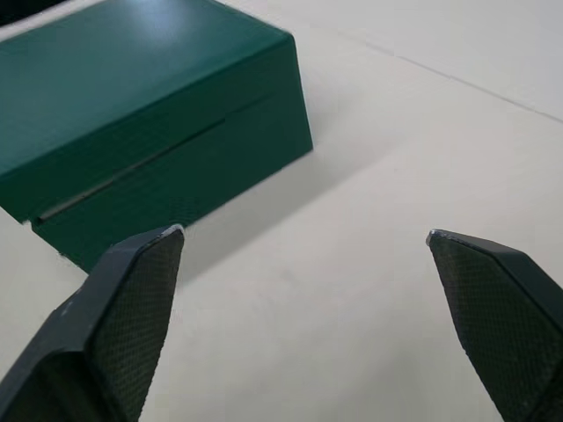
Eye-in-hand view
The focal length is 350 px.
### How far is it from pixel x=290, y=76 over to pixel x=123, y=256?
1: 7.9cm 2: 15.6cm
2: 15.6cm

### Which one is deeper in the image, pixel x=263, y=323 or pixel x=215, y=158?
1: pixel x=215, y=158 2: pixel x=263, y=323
1: pixel x=215, y=158

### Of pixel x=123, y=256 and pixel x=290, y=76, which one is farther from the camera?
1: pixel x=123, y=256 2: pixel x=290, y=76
2: pixel x=290, y=76

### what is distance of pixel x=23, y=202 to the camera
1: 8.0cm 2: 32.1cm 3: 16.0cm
3: 16.0cm

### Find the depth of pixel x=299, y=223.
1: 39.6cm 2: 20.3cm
2: 20.3cm

